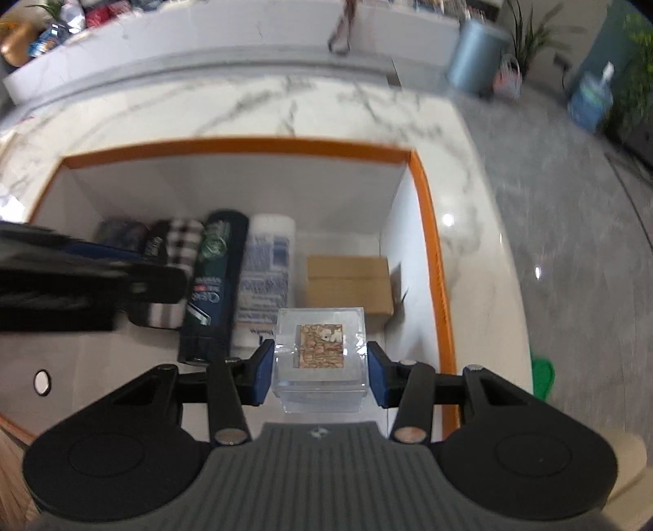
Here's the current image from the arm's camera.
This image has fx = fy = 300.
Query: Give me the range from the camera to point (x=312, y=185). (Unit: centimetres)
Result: 21.7 cm
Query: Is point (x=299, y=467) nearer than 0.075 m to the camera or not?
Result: yes
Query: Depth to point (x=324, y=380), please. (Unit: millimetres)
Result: 118 mm
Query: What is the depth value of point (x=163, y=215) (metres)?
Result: 0.240 m
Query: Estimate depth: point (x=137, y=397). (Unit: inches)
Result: 2.7 in
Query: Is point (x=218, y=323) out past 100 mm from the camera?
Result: yes
